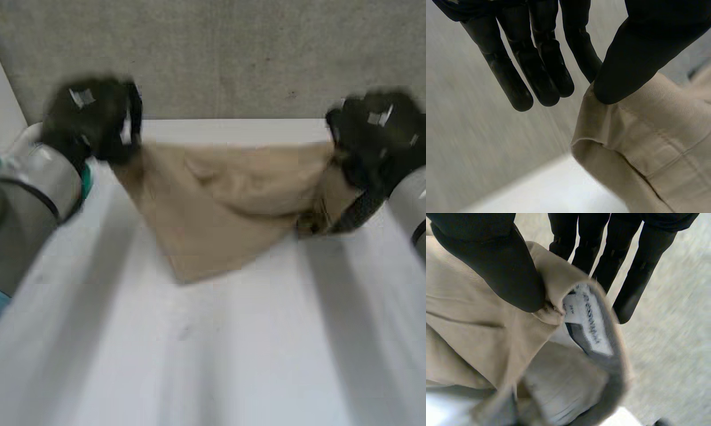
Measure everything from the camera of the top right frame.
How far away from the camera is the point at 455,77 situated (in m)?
0.556

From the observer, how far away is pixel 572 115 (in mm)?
701

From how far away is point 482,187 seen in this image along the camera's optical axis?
0.583m

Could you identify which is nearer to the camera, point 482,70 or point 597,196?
point 597,196

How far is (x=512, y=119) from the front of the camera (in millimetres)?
619

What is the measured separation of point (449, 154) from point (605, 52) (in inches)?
27.42

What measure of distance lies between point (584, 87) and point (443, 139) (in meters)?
0.526

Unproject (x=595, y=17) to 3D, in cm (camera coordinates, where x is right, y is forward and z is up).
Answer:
(11.5, 74.3, 38.8)

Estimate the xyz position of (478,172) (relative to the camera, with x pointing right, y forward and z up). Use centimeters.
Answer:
(-30.1, 57.8, -21.4)

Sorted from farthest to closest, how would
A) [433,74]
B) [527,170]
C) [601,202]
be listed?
1. [527,170]
2. [433,74]
3. [601,202]

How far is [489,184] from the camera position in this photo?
0.590 m

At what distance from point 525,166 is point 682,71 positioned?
3.007ft

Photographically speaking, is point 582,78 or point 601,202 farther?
point 582,78

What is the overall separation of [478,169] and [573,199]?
35.1 centimetres

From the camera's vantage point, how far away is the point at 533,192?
526 mm

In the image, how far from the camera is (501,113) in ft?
1.987

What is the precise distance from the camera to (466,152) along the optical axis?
565 mm

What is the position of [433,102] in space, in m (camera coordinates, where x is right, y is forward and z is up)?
(-0.417, 0.534, 0.018)

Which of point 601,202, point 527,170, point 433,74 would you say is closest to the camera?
point 601,202

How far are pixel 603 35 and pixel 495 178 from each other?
2.317 ft

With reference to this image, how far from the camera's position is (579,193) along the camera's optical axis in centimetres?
43.2

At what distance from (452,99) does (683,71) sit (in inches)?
42.10

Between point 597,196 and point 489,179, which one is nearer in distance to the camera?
point 597,196
